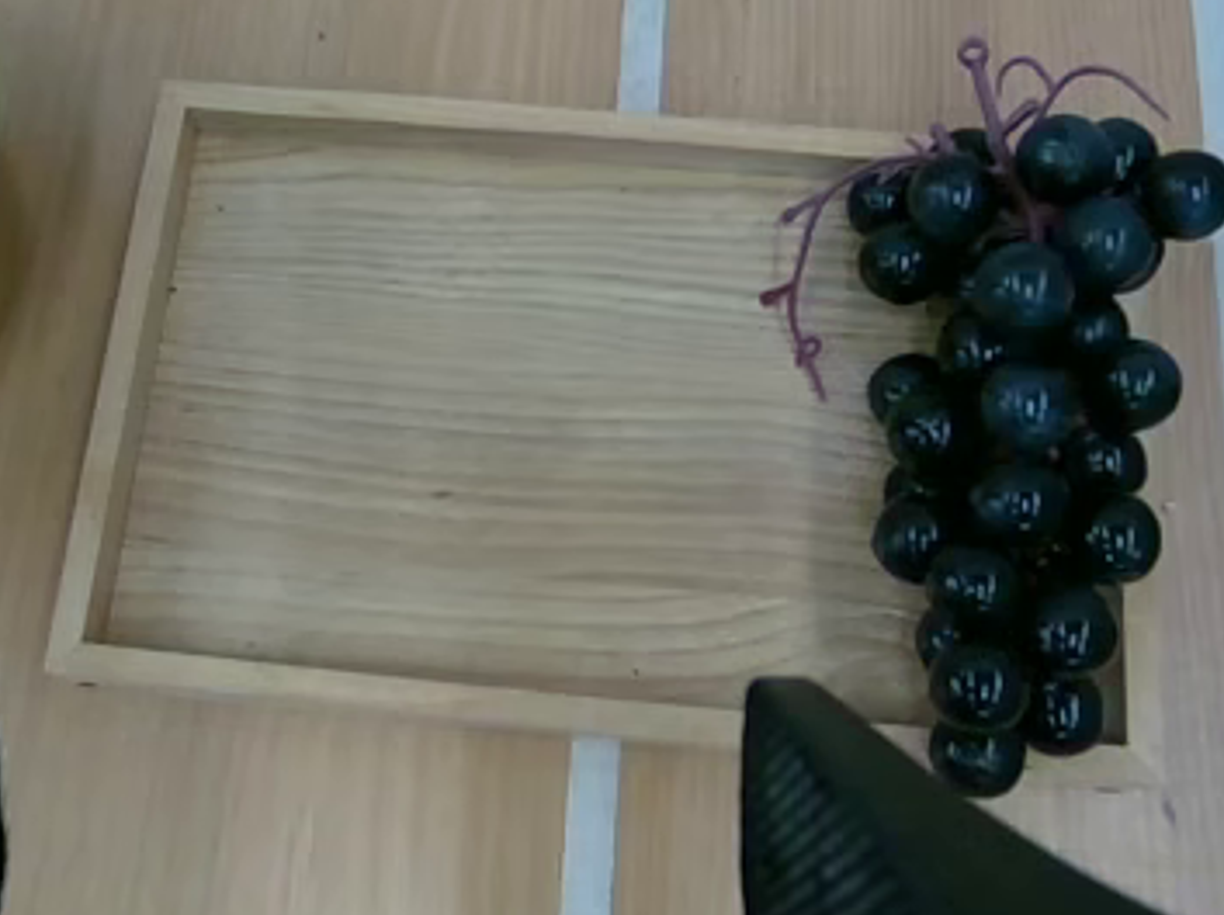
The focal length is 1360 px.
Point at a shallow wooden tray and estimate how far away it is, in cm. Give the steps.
Pixel: (459, 441)
Edges: (485, 721), (533, 109)
Apparent size = √((533 − 485)² + (721 − 109)²) = 614 px
Physical size ≈ 15.8 cm
Distance = focal length × physical size / apparent size = 1360 × 15.8 / 614 = 35.0 cm
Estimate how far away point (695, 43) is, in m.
0.39
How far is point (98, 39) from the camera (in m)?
0.40
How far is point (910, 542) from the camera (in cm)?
30.3
